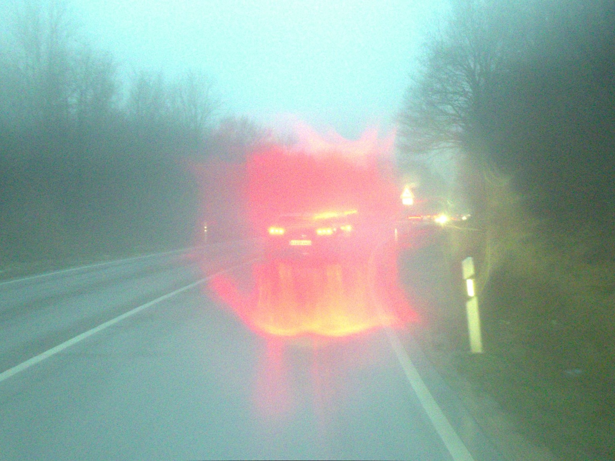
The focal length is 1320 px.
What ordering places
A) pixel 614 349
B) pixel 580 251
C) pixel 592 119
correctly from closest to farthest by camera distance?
1. pixel 614 349
2. pixel 580 251
3. pixel 592 119

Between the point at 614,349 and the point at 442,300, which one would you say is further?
the point at 614,349

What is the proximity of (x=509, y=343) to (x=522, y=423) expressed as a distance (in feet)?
14.6

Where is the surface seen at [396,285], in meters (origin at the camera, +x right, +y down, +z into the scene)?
(0.99, 0.61, 14.61)

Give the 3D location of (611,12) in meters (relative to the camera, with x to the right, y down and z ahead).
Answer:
(7.01, -5.00, 30.49)

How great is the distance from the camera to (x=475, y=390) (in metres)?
12.1

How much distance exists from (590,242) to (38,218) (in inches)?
1174

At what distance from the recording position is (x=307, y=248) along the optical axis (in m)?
29.8

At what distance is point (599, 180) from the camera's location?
1135 inches

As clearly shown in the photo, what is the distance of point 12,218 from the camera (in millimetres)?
53468

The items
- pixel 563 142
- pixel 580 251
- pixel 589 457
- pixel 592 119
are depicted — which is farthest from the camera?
pixel 563 142

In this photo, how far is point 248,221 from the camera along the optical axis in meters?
29.9

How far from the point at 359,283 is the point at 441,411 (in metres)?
19.5

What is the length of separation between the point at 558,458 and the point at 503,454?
0.44 m

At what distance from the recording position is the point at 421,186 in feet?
256

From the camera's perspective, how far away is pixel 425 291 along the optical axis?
14667 mm

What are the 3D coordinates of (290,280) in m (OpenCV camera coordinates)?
(-0.39, 1.12, 29.88)

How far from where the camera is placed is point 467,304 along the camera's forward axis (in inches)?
574

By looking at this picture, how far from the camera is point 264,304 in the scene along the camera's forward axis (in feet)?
98.1

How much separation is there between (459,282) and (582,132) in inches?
692

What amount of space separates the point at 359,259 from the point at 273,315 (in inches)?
91.2

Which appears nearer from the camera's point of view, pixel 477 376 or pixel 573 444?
pixel 573 444

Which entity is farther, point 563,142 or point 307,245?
point 563,142
